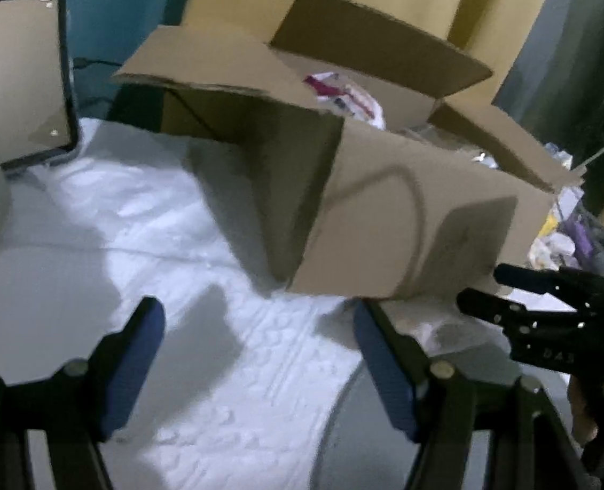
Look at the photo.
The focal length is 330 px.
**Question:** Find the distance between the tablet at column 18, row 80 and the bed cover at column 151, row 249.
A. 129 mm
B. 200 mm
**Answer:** B

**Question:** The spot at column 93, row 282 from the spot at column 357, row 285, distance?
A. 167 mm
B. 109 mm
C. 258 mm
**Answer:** A

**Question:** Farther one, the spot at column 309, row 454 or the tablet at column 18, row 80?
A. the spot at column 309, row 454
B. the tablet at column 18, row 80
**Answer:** B

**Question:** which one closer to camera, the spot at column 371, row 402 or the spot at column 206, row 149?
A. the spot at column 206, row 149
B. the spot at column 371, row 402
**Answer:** B

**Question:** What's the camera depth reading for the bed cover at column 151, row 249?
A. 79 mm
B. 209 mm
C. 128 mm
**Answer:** B

